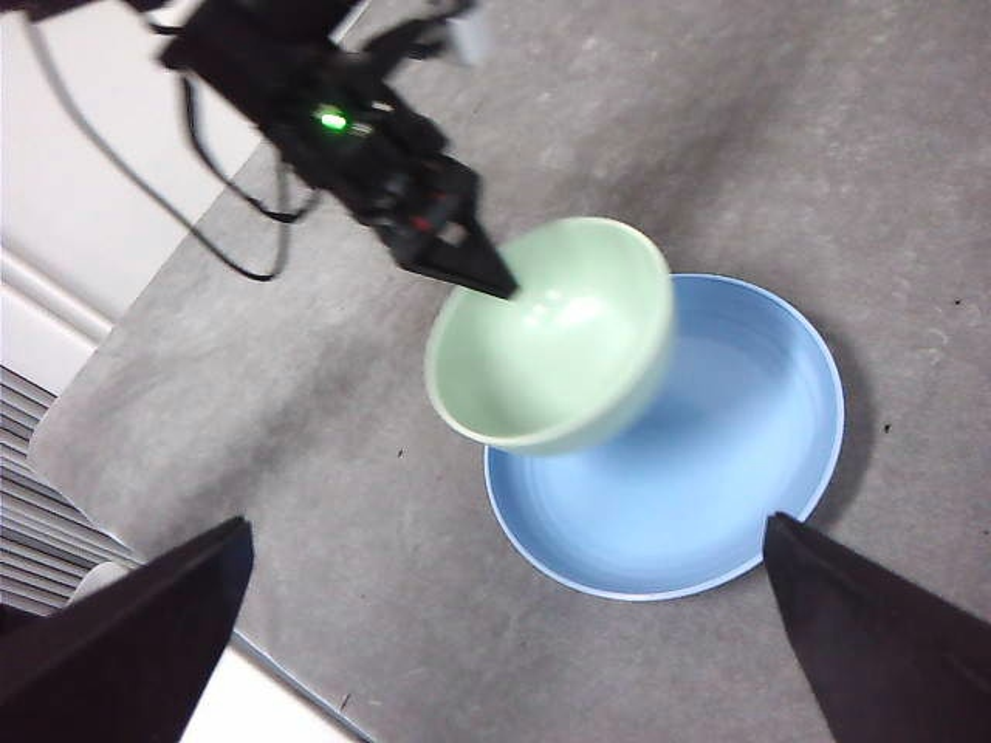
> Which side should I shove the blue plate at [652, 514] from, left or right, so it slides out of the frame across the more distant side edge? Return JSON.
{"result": "right"}
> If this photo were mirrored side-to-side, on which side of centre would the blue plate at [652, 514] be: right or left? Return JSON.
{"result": "left"}
